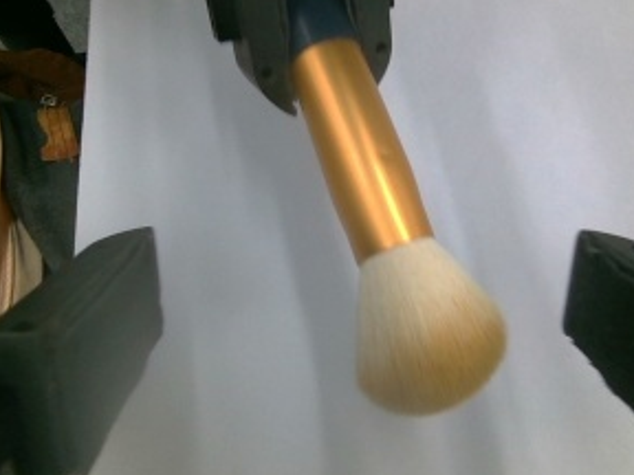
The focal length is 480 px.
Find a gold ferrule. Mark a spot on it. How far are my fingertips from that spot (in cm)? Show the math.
Where the fingertips would meet: at (358, 249), depth ≈ 11.2 cm
Gold ferrule: at (362, 155), depth ≈ 9.4 cm
Forward = object depth - fingertip depth = 9.4 - 11.2 = -1.8 cm
Right of the fingertips ≈ -0.1 cm
Down from the fingertips ≈ -2.0 cm
Total distance = √(forward² + right² + down²) = √((-1.8)² + (-0.1)² + (-2.0)²) = 2.7 cm
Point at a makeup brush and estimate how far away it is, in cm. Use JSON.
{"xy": [430, 324], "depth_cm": 8.2}
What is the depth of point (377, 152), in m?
0.094
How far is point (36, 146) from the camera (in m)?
0.279
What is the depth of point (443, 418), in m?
0.149
